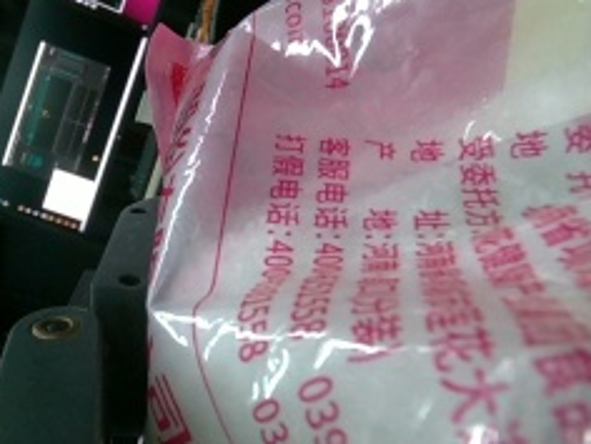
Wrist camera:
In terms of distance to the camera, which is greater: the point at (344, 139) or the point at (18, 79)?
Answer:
the point at (18, 79)
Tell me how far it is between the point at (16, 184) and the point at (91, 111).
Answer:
0.29 m
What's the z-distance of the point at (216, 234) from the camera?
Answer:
0.09 m
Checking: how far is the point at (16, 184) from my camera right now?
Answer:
1.40 m
